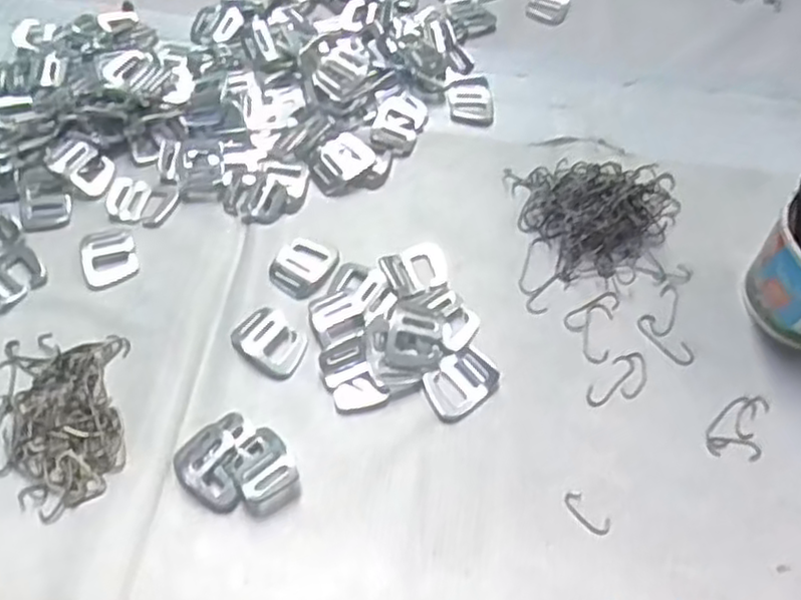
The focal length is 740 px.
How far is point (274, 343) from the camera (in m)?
0.462
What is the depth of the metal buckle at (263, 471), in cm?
41.9
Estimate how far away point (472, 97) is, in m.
0.588
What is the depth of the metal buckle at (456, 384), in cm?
45.7
